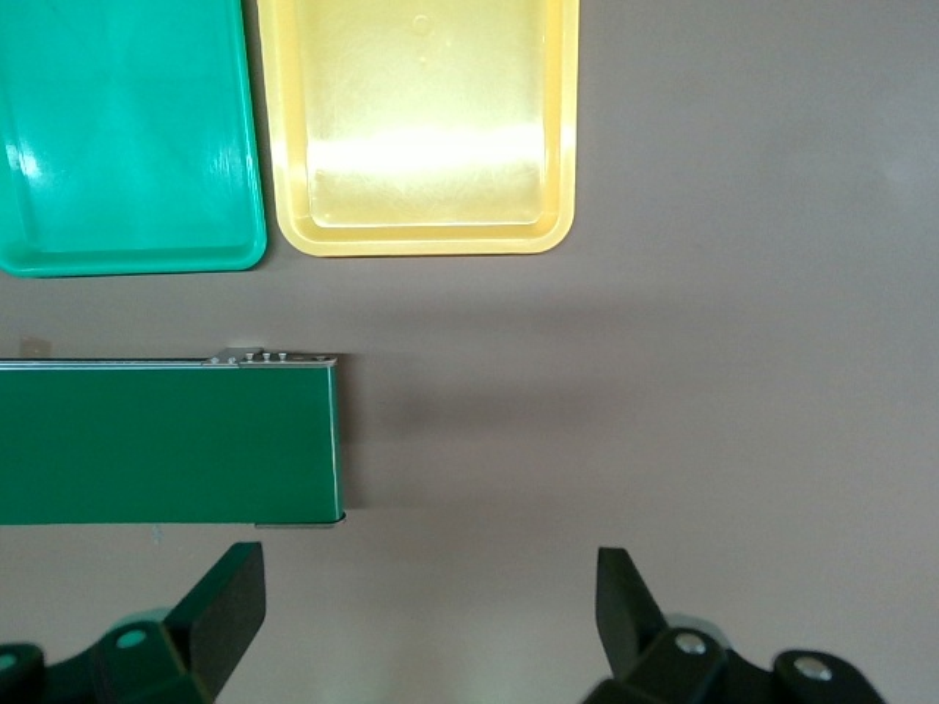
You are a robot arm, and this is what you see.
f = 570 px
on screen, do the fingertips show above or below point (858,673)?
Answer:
In the camera image, the fingertips are above point (858,673).
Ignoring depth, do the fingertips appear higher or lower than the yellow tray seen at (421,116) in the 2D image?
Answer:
In the 2D image, the fingertips appear lower than the yellow tray seen at (421,116).
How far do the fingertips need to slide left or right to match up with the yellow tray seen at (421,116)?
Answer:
1.3 inches left or so.
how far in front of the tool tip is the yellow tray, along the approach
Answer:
About 14.7 inches along the axis.
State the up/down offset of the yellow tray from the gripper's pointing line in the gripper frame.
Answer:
9.1 inches up in the tool frame.
